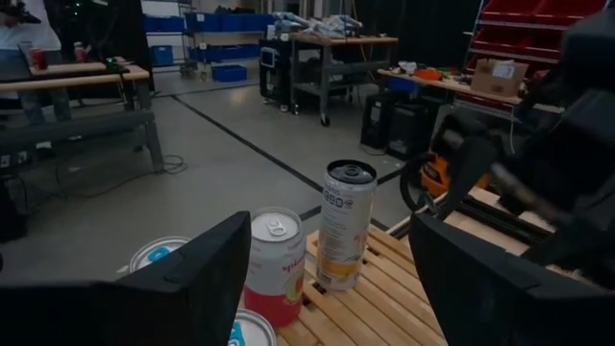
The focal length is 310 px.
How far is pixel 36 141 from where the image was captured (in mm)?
2051

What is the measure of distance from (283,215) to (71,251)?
80.68 inches

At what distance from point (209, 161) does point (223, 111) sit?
4.981ft

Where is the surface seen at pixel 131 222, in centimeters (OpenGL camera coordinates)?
(-119.0, -31.0, -206.4)

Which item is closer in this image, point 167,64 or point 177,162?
point 177,162

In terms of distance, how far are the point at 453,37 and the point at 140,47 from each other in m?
4.033

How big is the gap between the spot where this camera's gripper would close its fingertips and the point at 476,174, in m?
0.191

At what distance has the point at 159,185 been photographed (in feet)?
8.139

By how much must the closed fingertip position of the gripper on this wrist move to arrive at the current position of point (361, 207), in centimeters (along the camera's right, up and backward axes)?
(4.4, -1.3, -21.4)

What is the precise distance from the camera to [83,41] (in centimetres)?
250.2

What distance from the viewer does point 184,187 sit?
247.8 cm

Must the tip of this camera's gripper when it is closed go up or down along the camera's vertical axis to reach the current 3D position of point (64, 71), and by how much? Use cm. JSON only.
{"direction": "up", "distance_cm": 68.5}

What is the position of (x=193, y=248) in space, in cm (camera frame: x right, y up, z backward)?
(-2.8, -1.7, -7.4)

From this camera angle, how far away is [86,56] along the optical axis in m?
2.256

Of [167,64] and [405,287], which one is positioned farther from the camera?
[167,64]

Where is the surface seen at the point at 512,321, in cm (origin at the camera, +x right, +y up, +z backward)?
(4.1, -2.9, -6.2)

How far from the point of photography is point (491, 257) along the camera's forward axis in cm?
7.2

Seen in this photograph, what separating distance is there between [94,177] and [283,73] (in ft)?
8.440

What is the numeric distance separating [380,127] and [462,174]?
304.2 cm

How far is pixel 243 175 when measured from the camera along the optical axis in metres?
2.713

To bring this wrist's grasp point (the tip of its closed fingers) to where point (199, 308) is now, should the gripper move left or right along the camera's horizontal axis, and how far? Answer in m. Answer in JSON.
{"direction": "left", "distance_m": 0.033}

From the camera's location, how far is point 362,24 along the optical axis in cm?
406.7

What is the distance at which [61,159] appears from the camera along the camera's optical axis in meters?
2.313

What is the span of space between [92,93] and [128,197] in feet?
5.801

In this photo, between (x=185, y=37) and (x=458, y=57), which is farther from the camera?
(x=185, y=37)

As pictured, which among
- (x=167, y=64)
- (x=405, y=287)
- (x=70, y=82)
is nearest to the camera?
(x=405, y=287)

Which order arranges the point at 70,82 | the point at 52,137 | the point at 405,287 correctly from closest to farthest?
the point at 405,287, the point at 70,82, the point at 52,137
